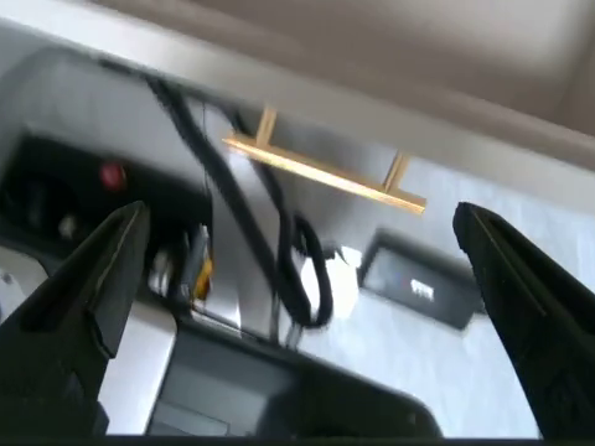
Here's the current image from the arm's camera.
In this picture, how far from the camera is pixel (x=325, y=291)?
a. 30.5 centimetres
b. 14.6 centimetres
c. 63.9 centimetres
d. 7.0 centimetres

c

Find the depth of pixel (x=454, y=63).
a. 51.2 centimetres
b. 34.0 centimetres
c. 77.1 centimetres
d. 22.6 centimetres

b

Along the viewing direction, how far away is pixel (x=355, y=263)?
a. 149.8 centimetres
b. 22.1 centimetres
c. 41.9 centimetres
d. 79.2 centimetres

d

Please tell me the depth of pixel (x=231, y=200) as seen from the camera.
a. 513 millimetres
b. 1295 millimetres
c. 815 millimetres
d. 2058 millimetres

a

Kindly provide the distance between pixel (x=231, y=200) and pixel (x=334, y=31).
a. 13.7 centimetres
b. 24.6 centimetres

b

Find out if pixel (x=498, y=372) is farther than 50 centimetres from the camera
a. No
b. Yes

b

